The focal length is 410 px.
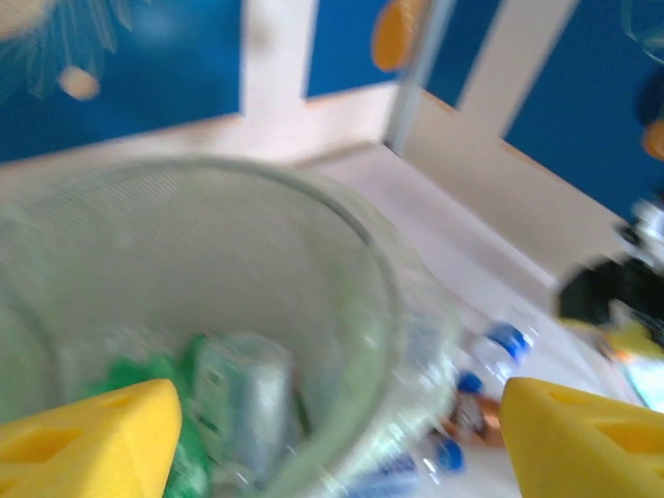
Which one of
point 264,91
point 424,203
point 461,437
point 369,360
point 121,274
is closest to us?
point 369,360

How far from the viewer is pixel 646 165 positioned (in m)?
0.617

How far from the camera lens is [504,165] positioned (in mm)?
796

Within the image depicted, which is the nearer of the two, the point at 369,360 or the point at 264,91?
the point at 369,360

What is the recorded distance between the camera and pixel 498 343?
0.534 meters

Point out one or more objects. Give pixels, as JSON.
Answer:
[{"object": "green bottle", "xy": [129, 378]}]

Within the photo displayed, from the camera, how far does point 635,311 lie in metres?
0.347

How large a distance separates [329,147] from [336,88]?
0.445ft

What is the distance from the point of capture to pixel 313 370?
16.42 inches

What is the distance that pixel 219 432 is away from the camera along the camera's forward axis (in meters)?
0.298

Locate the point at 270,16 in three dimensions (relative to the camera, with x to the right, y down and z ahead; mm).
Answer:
(-91, -340, 593)

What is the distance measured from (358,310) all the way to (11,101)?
470 millimetres

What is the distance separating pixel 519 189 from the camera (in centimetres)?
79.1

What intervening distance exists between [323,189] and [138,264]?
17.8cm

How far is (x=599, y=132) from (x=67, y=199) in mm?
733

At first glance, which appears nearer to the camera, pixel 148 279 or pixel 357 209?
pixel 357 209

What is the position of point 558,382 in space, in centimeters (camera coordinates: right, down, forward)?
(32.3, 19.1, 57.8)

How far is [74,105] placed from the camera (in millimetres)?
506
